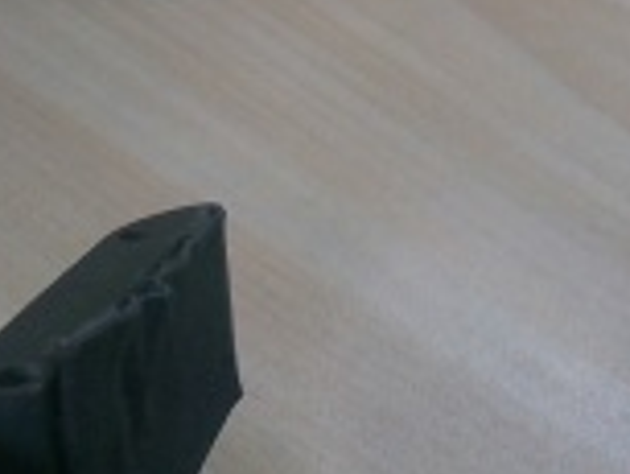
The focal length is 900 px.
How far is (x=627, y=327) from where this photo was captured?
0.126m

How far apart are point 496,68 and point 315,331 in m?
0.054

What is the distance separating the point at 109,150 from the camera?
15.1cm

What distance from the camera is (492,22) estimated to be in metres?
0.152

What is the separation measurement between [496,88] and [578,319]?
42 mm

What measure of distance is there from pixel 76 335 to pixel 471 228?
7.7 cm

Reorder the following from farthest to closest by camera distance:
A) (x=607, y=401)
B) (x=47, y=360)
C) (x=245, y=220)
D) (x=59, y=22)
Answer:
(x=59, y=22) → (x=245, y=220) → (x=607, y=401) → (x=47, y=360)

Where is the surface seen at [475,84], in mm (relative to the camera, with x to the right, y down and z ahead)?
(27, -25, 147)

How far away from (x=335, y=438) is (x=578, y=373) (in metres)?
0.035

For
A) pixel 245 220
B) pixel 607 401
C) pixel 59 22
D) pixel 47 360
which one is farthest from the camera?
pixel 59 22

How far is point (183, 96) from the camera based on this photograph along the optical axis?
0.153 m

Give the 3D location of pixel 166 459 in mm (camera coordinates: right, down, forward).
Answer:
(-12, 19, 81)

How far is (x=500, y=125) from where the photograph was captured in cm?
14.3

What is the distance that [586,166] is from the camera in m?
0.137

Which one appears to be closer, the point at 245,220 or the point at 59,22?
the point at 245,220

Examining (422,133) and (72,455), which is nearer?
(72,455)

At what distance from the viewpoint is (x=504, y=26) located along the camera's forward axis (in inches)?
5.95

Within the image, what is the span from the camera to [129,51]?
0.520 feet

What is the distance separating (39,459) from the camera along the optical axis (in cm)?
6.7

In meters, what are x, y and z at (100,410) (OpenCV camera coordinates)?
(-0.016, 0.013, 0.072)

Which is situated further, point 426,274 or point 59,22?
point 59,22
